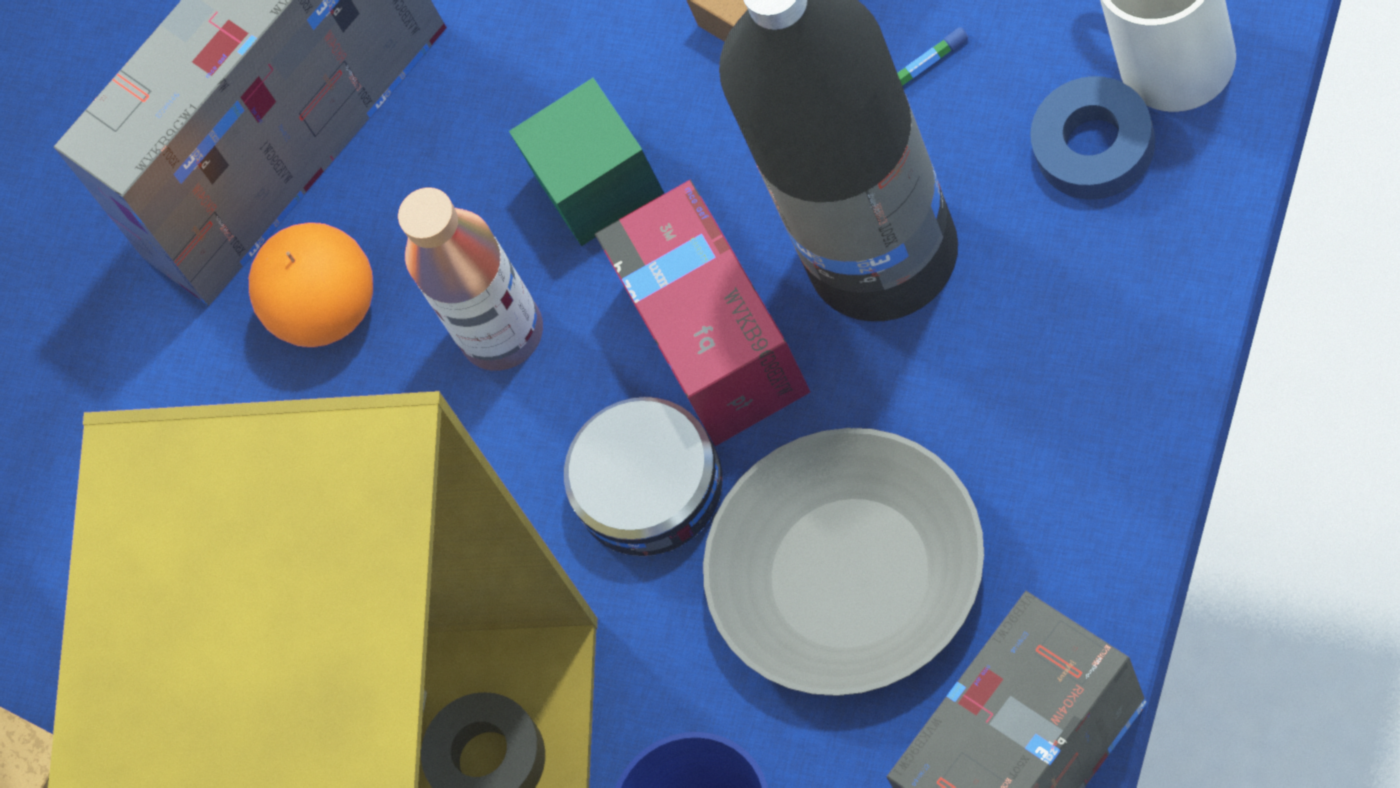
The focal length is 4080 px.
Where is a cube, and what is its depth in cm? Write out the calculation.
Position in the image: (587, 161)
Opposite edges: (551, 104), (623, 217)
Size in pixels = √((623 − 551)² + (217 − 104)²) = 134 px
Actual size ≈ 7.8 cm
Distance = focal length × actual size ÷ size in pixels = 4080 × 7.8 ÷ 134 = 237.5 cm
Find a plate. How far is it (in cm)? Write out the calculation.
Position in the image: (843, 561)
Opposite edges: (715, 621), (971, 501)
Size in pixels = √((971 − 715)² + (621 − 501)²) = 283 px
Actual size ≈ 15.4 cm
Distance = focal length × actual size ÷ size in pixels = 4080 × 15.4 ÷ 283 = 222.0 cm
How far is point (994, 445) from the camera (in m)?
2.26
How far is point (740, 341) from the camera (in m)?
2.24
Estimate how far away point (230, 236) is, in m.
2.38
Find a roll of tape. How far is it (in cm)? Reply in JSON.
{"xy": [473, 723], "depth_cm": 223.5}
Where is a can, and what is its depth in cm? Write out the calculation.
Position in the image: (643, 476)
Opposite edges: (600, 411), (687, 541)
Size in pixels = √((687 − 600)² + (541 − 411)²) = 156 px
Actual size ≈ 8.9 cm
Distance = focal length × actual size ÷ size in pixels = 4080 × 8.9 ÷ 156 = 232.8 cm
